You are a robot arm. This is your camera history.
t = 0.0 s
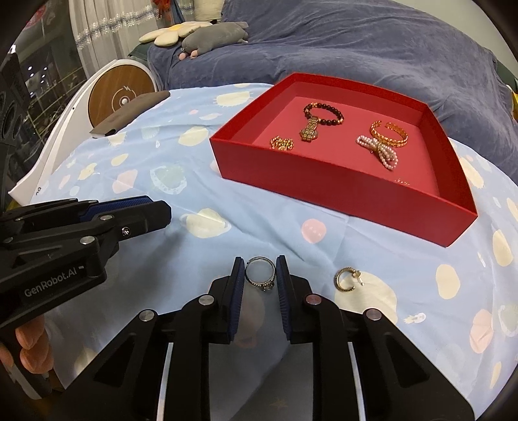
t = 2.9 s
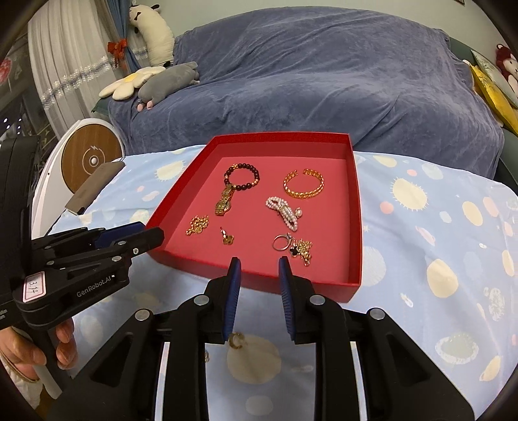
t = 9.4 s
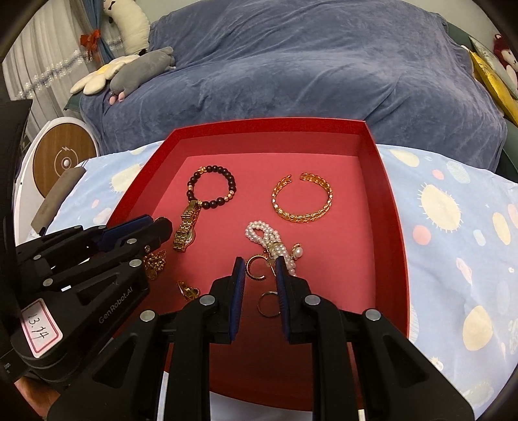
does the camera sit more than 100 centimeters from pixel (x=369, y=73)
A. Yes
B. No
B
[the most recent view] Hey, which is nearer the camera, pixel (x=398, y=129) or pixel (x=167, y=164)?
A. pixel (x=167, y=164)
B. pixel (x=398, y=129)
A
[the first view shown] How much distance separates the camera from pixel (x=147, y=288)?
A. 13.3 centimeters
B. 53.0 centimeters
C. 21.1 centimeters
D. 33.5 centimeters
A
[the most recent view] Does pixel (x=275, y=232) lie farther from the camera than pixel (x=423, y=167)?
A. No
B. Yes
A
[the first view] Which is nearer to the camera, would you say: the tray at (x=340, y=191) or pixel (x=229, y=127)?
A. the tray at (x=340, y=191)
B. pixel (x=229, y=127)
A
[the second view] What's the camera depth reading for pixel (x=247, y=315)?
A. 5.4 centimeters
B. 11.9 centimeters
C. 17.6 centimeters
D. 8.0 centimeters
C
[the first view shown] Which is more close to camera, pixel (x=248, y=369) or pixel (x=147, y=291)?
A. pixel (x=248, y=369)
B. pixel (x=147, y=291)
A
